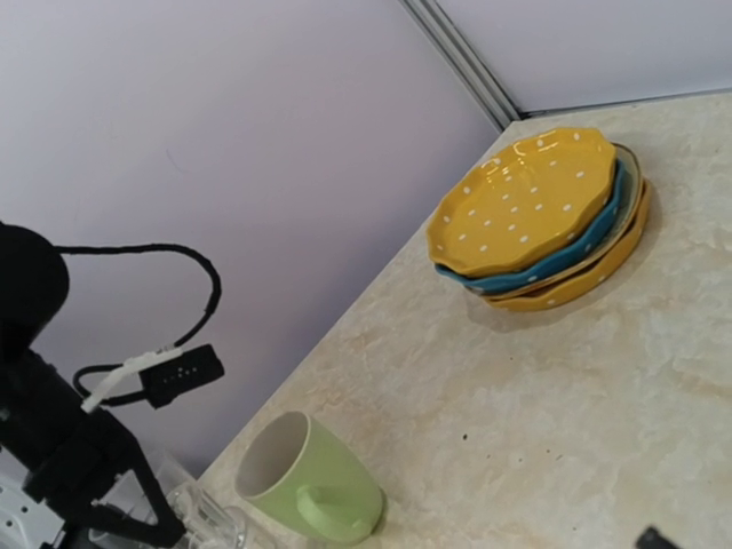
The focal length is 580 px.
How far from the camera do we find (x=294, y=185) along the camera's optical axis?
770mm

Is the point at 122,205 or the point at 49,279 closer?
the point at 49,279

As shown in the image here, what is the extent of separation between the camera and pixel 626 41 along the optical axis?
2.019 ft

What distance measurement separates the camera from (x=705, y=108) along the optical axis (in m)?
0.531

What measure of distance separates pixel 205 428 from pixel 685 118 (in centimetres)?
68.8

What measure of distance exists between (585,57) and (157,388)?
2.070ft

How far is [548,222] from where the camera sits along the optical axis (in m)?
0.484

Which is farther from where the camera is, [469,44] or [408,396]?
[469,44]

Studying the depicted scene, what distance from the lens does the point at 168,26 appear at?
674mm

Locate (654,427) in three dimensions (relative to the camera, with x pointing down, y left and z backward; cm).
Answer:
(9.6, -18.5, -33.8)

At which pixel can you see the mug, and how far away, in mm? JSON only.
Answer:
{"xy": [315, 480], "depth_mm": 403}

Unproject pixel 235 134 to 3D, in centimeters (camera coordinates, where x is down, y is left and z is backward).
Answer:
(-18.0, 16.1, -72.8)

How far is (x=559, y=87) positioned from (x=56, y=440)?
734 millimetres

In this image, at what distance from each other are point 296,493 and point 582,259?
285 millimetres

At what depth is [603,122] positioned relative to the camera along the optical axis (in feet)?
2.147

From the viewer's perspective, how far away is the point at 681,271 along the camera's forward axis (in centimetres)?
41.2

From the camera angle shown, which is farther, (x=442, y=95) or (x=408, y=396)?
(x=442, y=95)

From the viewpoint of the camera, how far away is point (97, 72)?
64.5 centimetres
